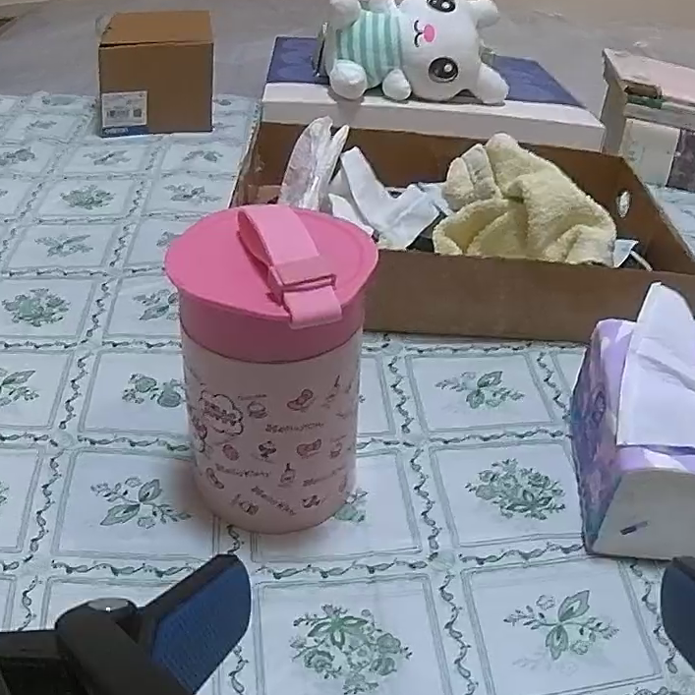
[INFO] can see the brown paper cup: false
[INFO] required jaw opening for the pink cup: 7.8 centimetres
